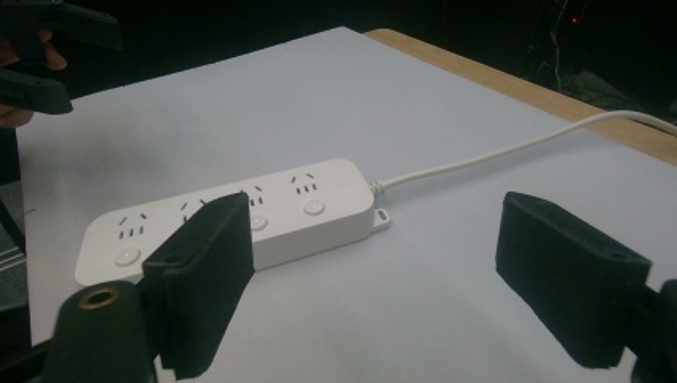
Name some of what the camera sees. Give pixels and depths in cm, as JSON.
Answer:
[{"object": "strip", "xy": [264, 213], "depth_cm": 25.2}]

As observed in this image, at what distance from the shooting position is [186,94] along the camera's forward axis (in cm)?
46.1

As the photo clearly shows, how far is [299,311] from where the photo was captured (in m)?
0.23

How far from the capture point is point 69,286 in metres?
0.25

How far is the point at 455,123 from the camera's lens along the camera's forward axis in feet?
1.28

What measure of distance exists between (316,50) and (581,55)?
6.370ft

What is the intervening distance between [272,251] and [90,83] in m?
0.50

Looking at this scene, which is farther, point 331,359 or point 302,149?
point 302,149

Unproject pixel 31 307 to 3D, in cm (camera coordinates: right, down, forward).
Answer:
(-20.9, 7.9, 23.5)

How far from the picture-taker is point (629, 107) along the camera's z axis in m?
1.68

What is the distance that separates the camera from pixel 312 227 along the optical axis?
9.52 inches

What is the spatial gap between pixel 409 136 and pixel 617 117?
20.2cm

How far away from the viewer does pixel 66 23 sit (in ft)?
0.89

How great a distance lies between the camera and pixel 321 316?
226 mm

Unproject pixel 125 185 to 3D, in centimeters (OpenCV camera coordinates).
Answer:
(-20.1, -0.5, 32.7)

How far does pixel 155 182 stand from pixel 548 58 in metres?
2.10

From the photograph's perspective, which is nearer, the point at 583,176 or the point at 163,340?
the point at 163,340

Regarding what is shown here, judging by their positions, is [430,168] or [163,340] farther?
[430,168]
